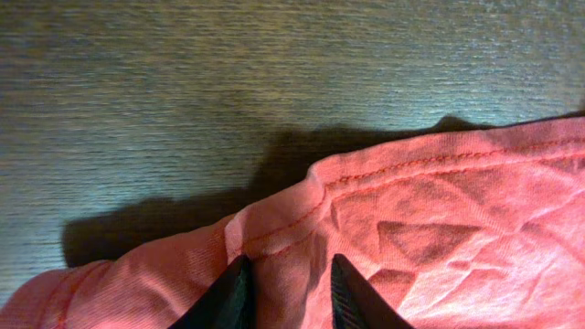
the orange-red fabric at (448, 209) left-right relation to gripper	Right.
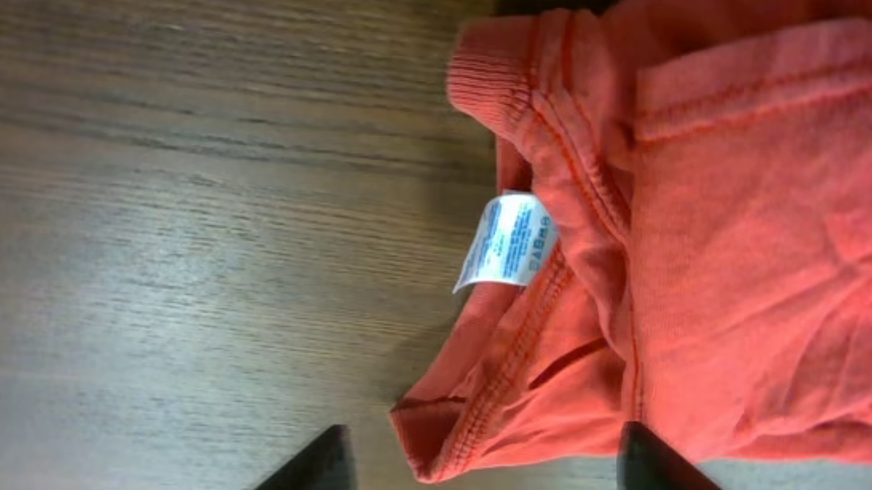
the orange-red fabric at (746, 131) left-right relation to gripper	Right.
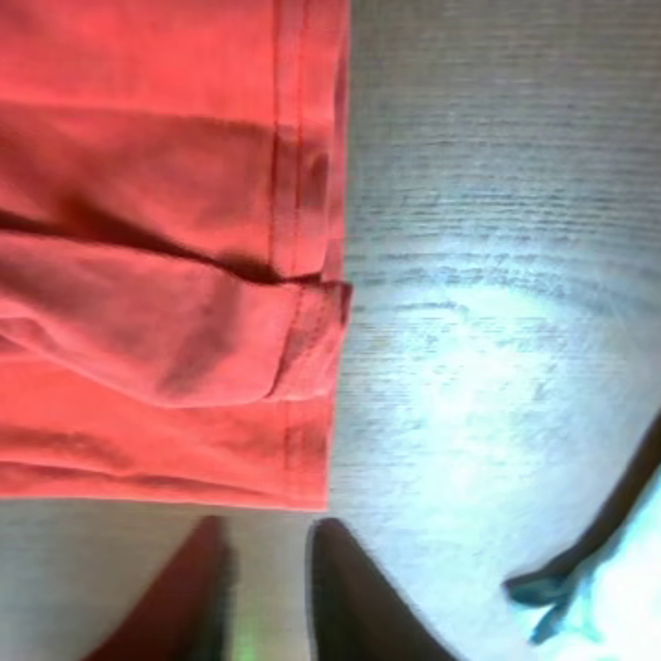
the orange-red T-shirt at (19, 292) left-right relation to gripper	Left.
